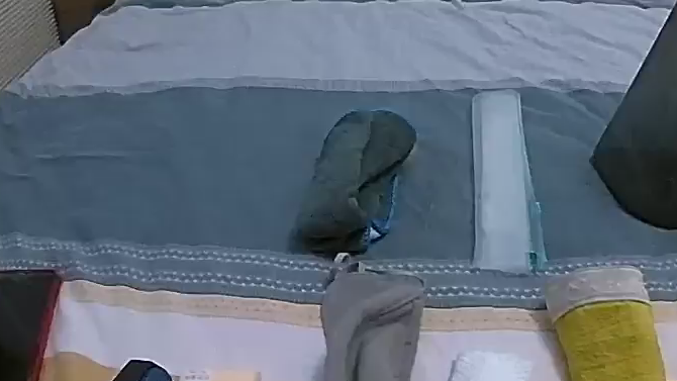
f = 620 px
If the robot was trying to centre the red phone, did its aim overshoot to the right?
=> yes
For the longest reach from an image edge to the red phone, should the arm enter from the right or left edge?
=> right
